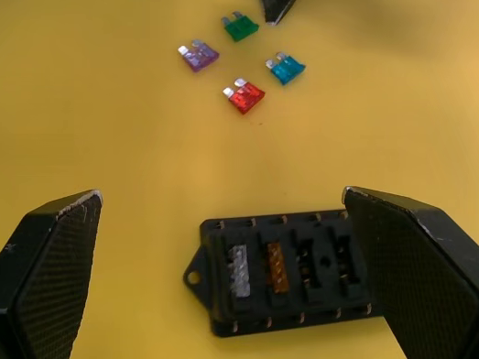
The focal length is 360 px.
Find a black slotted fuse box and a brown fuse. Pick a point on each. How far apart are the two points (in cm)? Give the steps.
Black slotted fuse box: at (274, 271), depth: about 14.9 cm
Brown fuse: at (274, 248), depth: about 15.2 cm
Offset in the image plane: about 0.9 cm
Depth offset = 15.2 - 14.9 = 0.3 cm
Straight-line distance = sqrt(offset in the image plane^2 + depth offset^2) = sqrt(0.9^2 + 0.3^2) = 0.9 cm
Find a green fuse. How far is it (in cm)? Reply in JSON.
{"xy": [241, 27], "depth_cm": 21.9}
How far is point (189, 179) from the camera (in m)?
0.181
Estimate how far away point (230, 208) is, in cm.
17.8
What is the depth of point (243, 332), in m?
0.148
